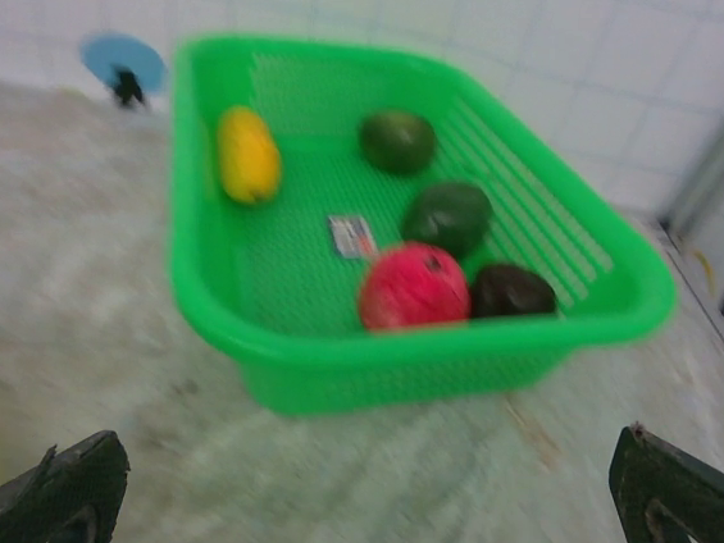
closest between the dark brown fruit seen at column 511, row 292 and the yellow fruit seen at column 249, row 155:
The dark brown fruit.
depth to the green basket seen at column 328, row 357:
7.5 in.
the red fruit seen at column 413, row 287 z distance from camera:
11.0 in.
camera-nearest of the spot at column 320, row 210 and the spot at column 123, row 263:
The spot at column 123, row 263.
